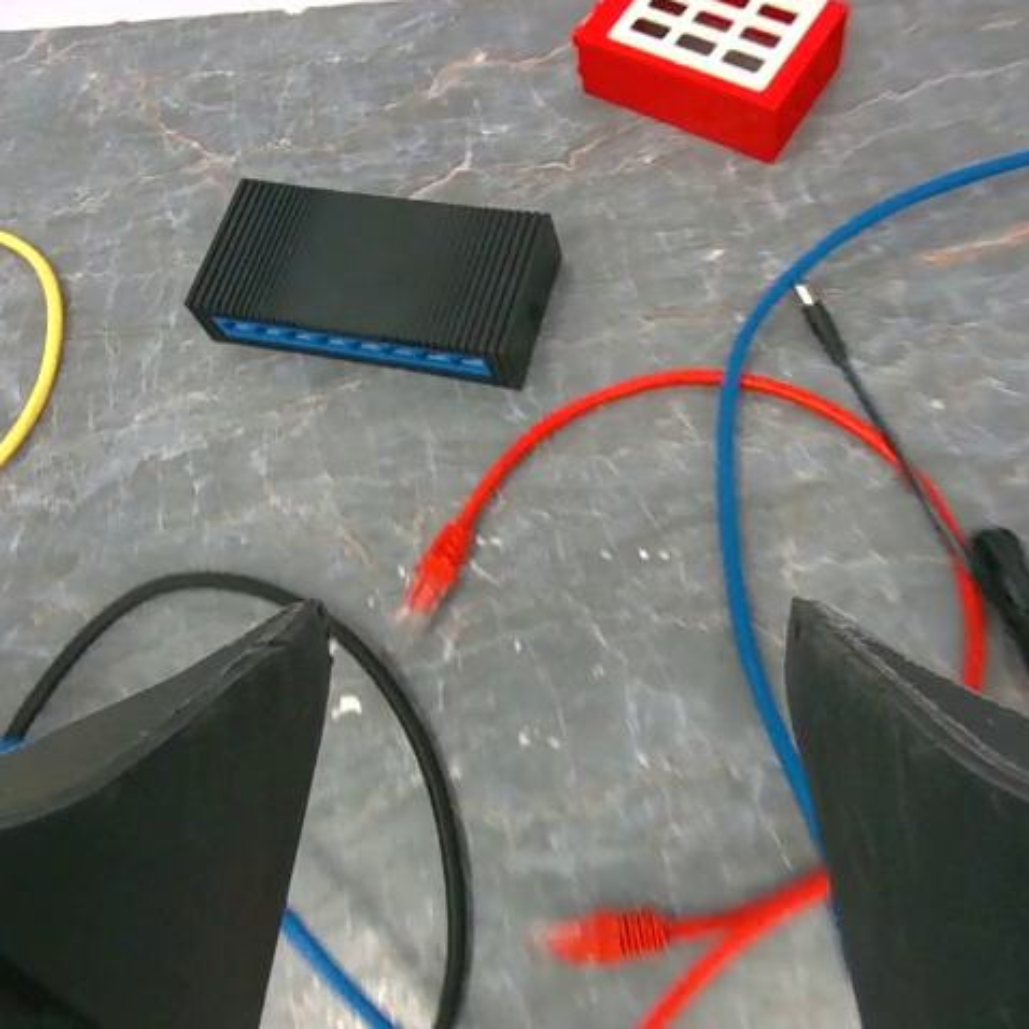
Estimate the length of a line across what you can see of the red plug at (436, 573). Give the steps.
Real span ≈ 3.7 cm
Edge pixels: (416, 615), (461, 524)
Span in pixels = √((461 − 416)² + (615 − 524)²) = 102 px
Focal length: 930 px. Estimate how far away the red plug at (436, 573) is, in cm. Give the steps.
Depth = focal length × real span / span in pixels = 930 × 3.7 / 102 = 33.7 cm
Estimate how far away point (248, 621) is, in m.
0.350
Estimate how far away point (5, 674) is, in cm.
35.5
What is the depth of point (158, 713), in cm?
9.7
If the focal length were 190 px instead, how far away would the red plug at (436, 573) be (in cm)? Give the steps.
Depth = focal length × real span / span in pixels = 190 × 3.7 / 102 = 6.9 cm
